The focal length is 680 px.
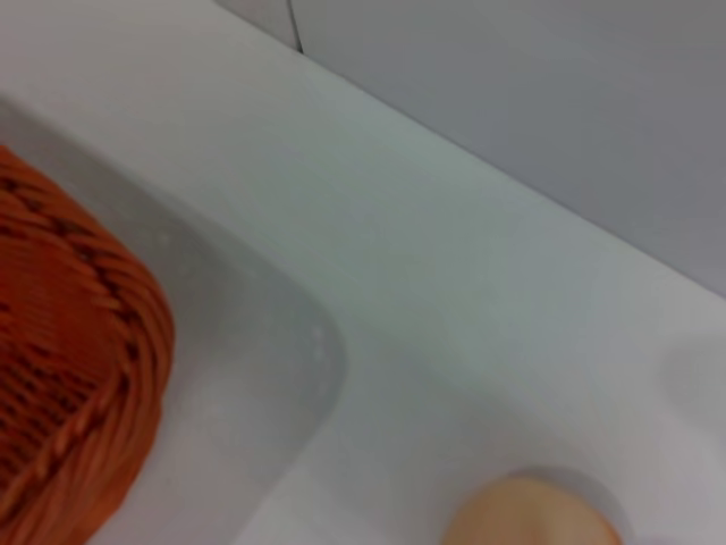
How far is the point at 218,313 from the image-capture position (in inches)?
13.78

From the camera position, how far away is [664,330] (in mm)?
331

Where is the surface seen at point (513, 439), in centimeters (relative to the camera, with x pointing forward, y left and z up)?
(31.5, -6.5, -7.6)

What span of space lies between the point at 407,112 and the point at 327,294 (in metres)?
0.116

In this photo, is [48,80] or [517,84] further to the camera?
[48,80]

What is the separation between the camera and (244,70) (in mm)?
410

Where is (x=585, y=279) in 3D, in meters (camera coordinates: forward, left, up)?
(0.344, -0.107, -0.003)

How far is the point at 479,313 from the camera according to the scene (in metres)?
0.340

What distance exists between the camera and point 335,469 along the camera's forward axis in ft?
1.037

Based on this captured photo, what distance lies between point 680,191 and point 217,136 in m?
0.243

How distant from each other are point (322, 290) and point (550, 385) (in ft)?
0.396

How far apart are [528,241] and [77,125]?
26.4cm

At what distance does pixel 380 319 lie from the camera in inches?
13.49

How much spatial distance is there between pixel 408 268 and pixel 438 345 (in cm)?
4.4

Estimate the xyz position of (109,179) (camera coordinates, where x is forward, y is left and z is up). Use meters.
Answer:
(0.385, 0.145, 0.052)

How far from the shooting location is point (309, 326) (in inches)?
13.54

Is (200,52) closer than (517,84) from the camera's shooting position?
No

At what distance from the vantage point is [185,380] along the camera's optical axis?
0.337m

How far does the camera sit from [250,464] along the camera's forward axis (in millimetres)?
319

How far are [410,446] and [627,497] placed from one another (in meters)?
0.097
